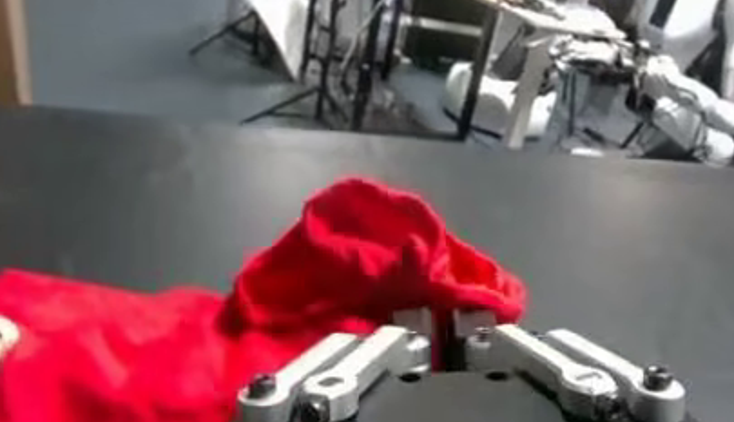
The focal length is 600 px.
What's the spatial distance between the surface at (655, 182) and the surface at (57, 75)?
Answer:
The distance is about 104.2 in.
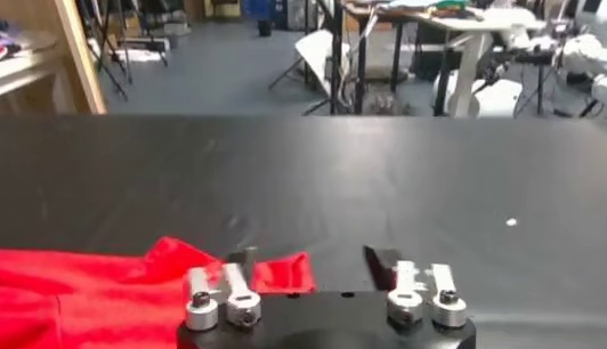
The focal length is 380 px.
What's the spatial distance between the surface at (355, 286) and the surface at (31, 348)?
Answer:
The distance is about 7.9 in.
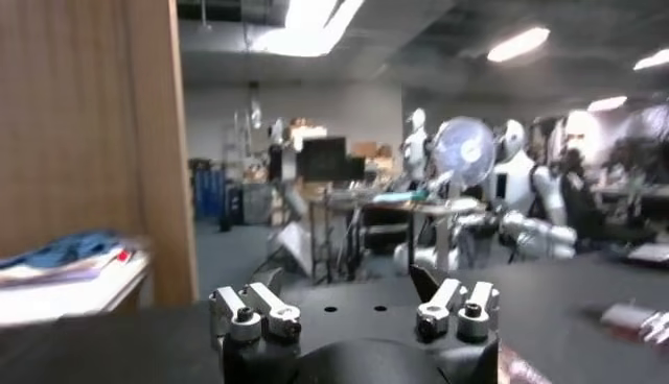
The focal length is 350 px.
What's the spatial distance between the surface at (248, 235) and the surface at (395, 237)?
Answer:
The distance is about 94.1 in.
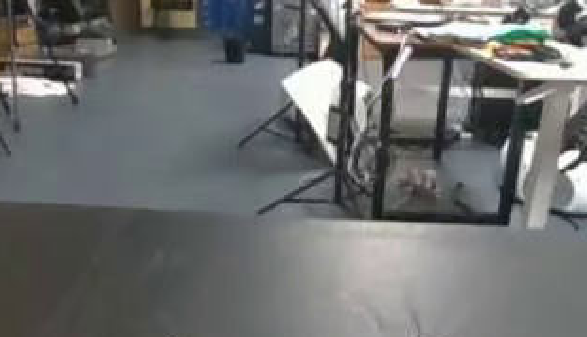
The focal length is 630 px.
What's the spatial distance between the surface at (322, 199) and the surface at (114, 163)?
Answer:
The distance is about 44.5 in.
